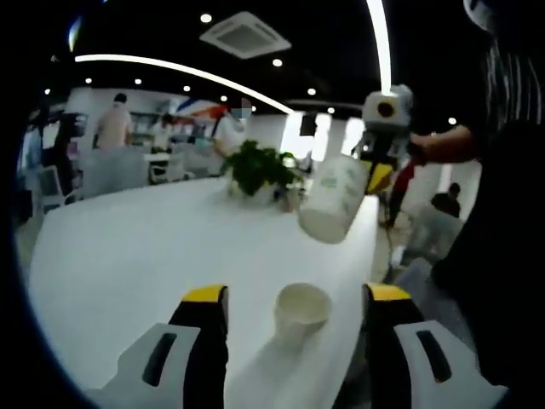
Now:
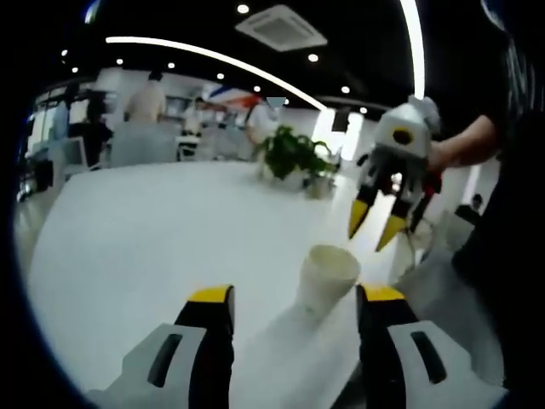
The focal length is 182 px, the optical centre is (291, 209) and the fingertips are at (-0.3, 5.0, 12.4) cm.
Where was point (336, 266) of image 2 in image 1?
[307, 308]
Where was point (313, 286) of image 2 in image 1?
[285, 328]
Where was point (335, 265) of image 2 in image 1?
[305, 307]
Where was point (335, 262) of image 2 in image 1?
[306, 304]
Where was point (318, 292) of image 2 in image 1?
[292, 332]
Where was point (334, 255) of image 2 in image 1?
[304, 295]
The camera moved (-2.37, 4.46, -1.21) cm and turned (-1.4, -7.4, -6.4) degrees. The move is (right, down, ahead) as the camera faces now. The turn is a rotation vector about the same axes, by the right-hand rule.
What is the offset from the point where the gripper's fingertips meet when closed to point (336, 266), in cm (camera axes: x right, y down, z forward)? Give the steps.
Match in image 1: (307, 308)
Lens distortion: too large to triangulate
Depth by eye ~ 23.5 cm
Right of the camera ~ 6.1 cm
Down from the camera ~ 7.7 cm
Offset = (right, down, depth) - fingertips = (6.1, 7.7, 23.5) - (-0.3, 5.0, 12.4) = (6.4, 2.7, 11.1) cm
Would closing now pinch that exact spot? no
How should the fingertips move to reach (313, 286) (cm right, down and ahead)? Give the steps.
Match in image 1: (285, 328)
Lens distortion: too large to triangulate
Depth by eye ~ 20.2 cm
Right of the camera ~ 2.6 cm
Down from the camera ~ 9.1 cm
Offset = (right, down, depth) - fingertips = (2.6, 9.1, 20.2) - (-0.3, 5.0, 12.4) = (2.9, 4.1, 7.8) cm
Would closing now pinch that exact spot? no
